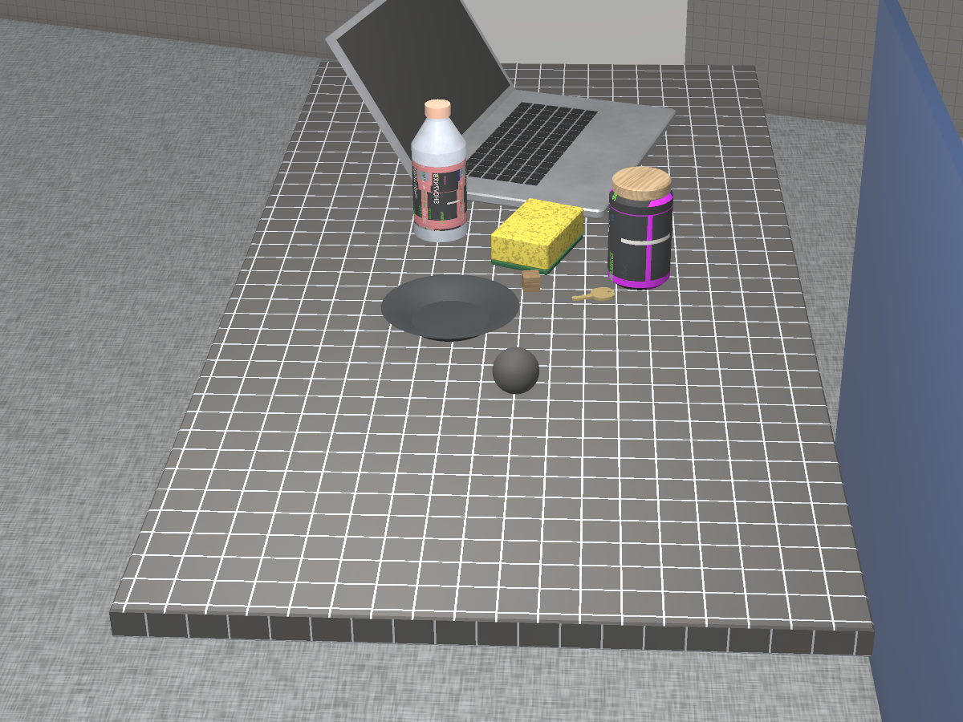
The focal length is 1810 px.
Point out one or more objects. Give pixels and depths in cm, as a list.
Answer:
- bottle (439, 176): 212.9 cm
- plate (449, 306): 201.8 cm

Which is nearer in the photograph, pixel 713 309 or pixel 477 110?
pixel 713 309

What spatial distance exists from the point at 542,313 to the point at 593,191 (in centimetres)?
31.0

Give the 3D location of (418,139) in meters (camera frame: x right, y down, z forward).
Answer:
(-0.074, -0.260, 2.127)

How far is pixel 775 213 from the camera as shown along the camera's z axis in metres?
2.230

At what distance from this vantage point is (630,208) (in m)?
2.003

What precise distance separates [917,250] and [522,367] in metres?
0.708

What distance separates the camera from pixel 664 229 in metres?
2.023

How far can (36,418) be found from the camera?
3.233m

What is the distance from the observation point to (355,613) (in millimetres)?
1541

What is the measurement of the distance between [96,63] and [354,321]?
10.002 ft

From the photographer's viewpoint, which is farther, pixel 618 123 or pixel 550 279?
pixel 618 123

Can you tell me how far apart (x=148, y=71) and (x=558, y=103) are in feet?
8.122

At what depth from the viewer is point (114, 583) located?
280.0 cm

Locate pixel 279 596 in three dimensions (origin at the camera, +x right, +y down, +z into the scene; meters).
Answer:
(-0.174, 0.203, 1.563)

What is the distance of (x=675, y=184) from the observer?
231.2cm

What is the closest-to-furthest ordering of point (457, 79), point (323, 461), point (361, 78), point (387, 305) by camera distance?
point (323, 461) → point (387, 305) → point (361, 78) → point (457, 79)

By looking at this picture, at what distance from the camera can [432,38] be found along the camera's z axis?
7.981 ft
